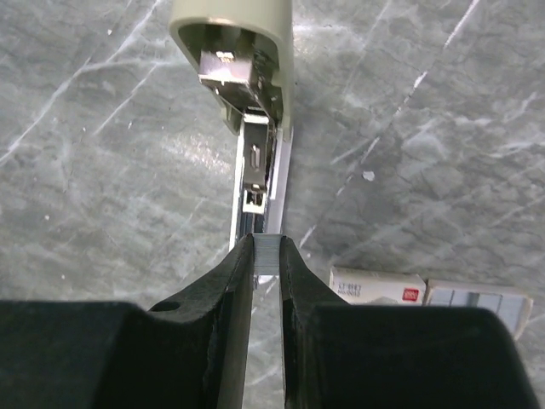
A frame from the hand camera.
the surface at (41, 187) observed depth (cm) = 21.4
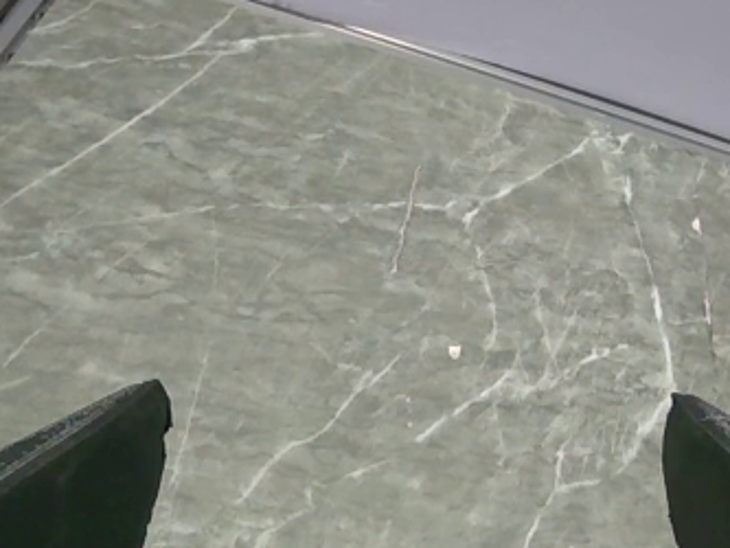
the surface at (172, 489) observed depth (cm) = 42.8
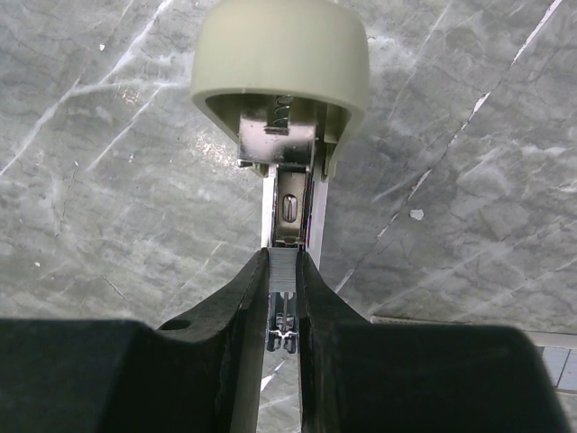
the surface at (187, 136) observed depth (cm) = 16.8
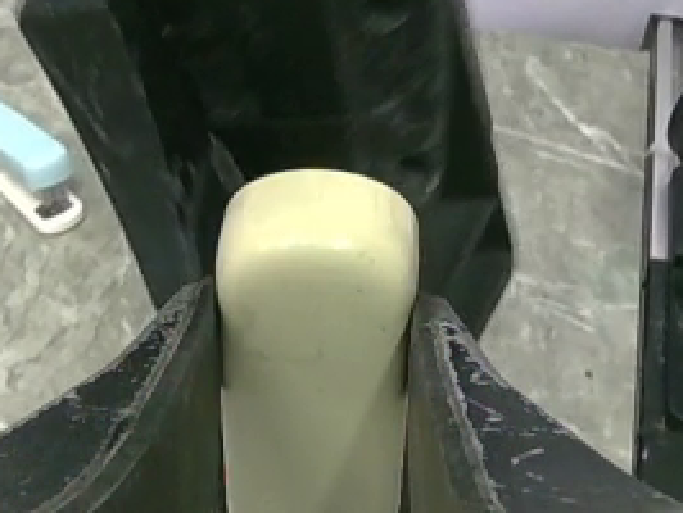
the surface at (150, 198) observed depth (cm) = 20.1
